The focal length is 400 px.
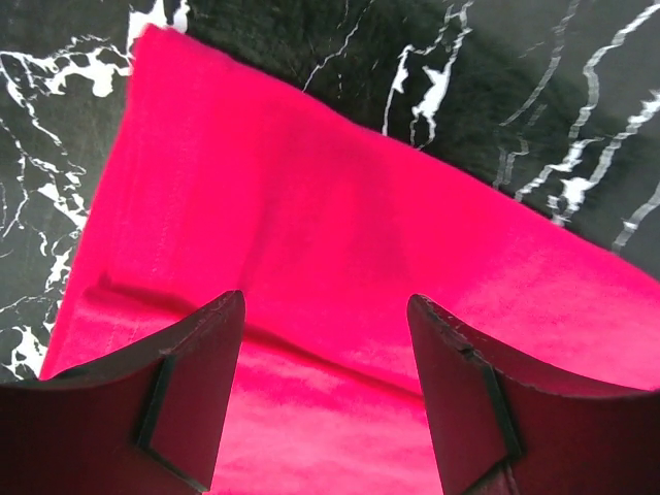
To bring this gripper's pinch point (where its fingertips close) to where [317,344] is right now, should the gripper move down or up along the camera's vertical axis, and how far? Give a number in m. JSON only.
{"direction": "down", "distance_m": 0.019}

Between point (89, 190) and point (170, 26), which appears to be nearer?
point (170, 26)

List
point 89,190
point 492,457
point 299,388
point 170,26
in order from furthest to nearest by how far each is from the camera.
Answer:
point 299,388
point 89,190
point 170,26
point 492,457

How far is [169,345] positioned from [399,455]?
14.4cm

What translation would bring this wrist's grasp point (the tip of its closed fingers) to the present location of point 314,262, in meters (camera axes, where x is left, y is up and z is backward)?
(0.005, 0.015, -0.002)

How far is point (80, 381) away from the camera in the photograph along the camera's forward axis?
0.064 meters

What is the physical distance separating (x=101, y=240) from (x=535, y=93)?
15.9cm

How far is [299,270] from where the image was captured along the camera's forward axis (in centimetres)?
15.3

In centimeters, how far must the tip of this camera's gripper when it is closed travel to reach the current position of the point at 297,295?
1.4

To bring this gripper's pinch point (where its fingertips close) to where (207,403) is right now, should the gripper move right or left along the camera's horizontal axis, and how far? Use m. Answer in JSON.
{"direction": "left", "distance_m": 0.031}

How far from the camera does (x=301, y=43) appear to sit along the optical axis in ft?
0.416

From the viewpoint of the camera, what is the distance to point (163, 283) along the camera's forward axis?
5.88 inches

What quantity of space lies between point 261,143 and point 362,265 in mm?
57

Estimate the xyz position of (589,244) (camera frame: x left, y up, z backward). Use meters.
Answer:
(-0.099, 0.002, -0.153)

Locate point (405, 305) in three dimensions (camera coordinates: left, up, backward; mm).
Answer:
(-30, -22, -161)

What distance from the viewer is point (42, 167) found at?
0.140 metres

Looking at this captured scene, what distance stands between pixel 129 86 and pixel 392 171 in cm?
9.1

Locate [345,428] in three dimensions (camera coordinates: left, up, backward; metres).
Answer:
(-0.006, -0.080, -0.180)

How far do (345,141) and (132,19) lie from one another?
0.076m

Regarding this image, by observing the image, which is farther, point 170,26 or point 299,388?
point 299,388

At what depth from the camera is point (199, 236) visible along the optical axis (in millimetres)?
144

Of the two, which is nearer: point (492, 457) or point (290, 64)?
point (492, 457)

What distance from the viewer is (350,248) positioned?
0.149 meters

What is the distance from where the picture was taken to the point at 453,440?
99mm

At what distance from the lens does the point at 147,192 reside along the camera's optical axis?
0.137 meters

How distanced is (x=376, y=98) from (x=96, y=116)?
9.4 cm

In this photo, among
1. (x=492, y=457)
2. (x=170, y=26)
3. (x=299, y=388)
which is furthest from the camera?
(x=299, y=388)
